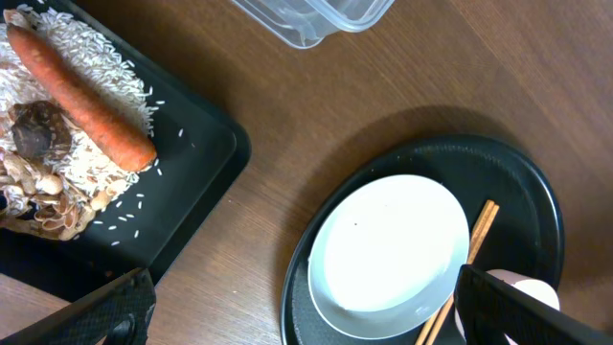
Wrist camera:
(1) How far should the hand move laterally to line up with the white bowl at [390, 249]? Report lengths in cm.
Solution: right: 9.2 centimeters
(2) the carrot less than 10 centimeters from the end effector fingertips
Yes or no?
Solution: no
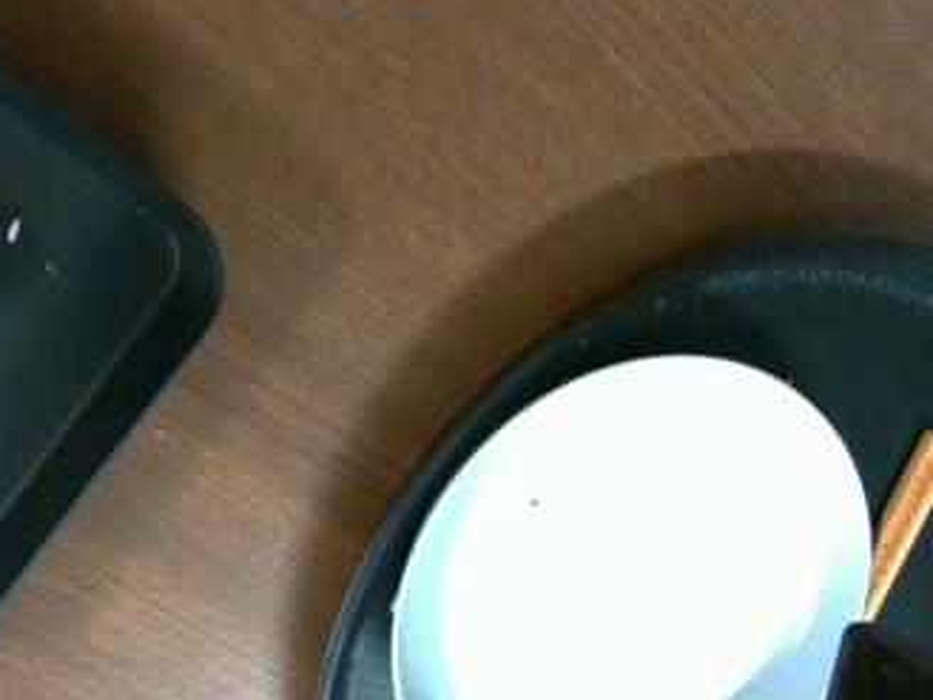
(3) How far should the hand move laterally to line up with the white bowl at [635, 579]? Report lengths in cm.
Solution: right: 9.2 centimeters
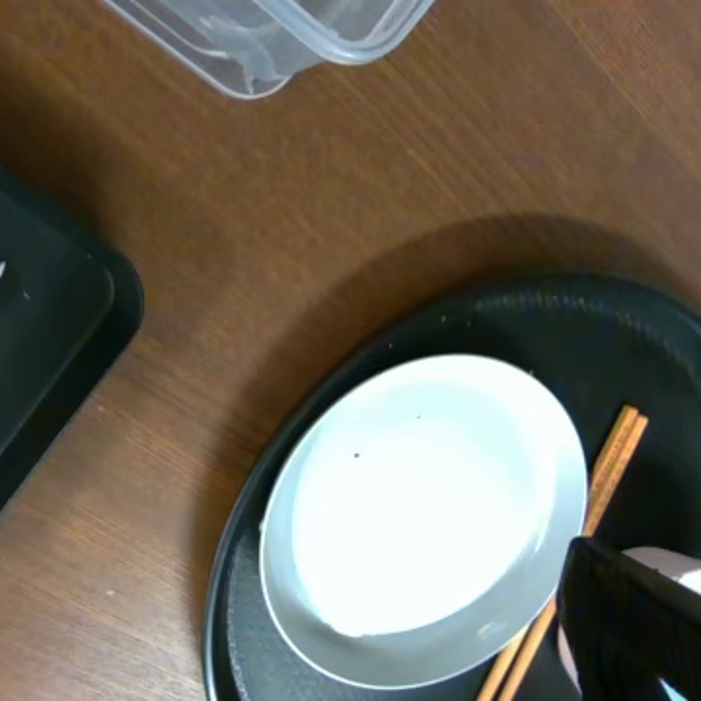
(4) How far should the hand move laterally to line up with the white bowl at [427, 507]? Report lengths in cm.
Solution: right: 9.2 centimeters
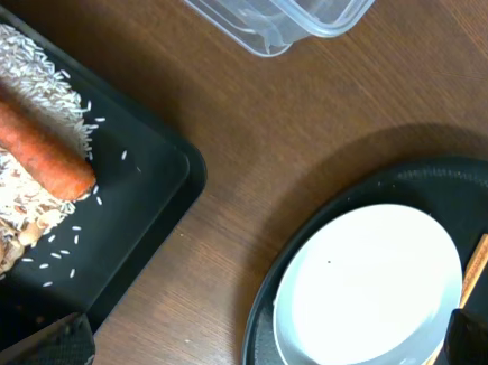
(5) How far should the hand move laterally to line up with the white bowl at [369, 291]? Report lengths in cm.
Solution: right: 9.2 centimeters
